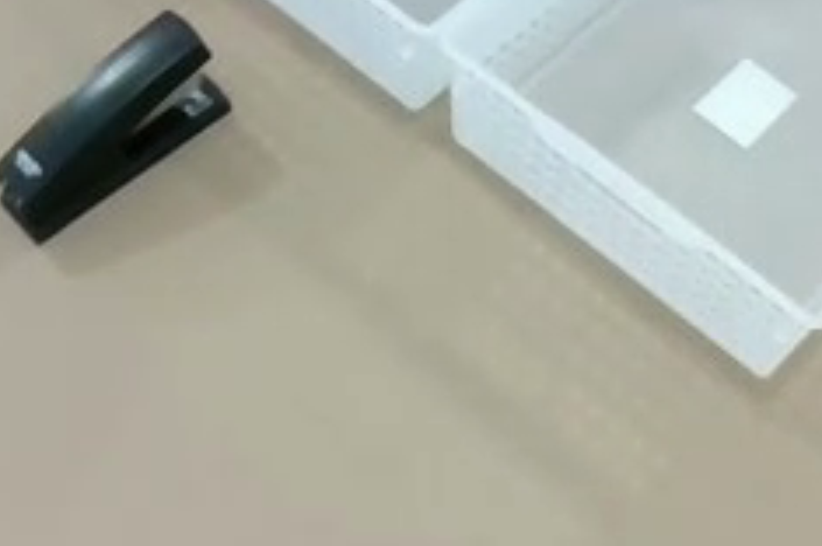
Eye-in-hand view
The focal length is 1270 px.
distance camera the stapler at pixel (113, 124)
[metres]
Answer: 0.562 metres
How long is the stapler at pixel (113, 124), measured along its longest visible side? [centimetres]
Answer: 11.7 centimetres
